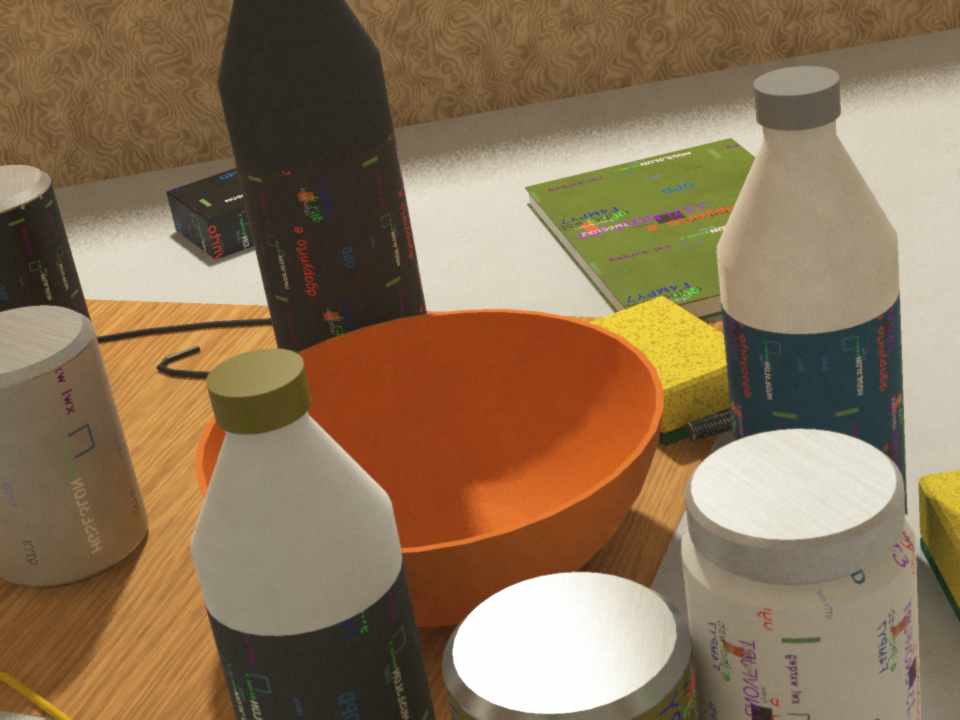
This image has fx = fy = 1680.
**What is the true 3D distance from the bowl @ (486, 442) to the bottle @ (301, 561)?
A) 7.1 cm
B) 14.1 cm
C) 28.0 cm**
C

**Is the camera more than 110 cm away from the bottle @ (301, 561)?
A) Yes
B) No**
B

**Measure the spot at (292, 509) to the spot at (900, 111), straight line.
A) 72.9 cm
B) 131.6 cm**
A

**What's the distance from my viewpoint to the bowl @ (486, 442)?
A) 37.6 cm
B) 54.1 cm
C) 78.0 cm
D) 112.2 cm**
C

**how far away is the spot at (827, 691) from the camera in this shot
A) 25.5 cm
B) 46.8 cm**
B

